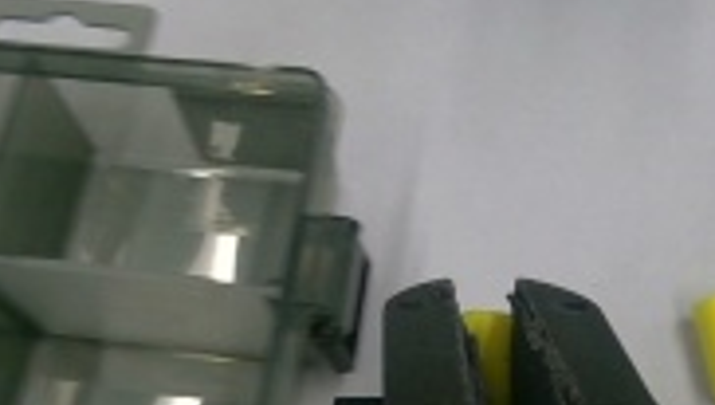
How far away does the spot at pixel (x=465, y=210) sit from the point where this was shot?
a. 12.1 cm b. 63.6 cm c. 21.1 cm d. 36.6 cm
=> c
Depth reading at the spot at pixel (x=379, y=96)?
a. 22.9 cm b. 40.7 cm
=> a
How far away does the spot at pixel (x=202, y=147) sit from the point where this was shot?
a. 170.3 cm b. 42.2 cm c. 21.0 cm d. 84.8 cm
=> c
Report the depth value at the spot at pixel (x=25, y=25).
a. 40.1 cm b. 78.2 cm c. 20.6 cm d. 10.6 cm
=> c
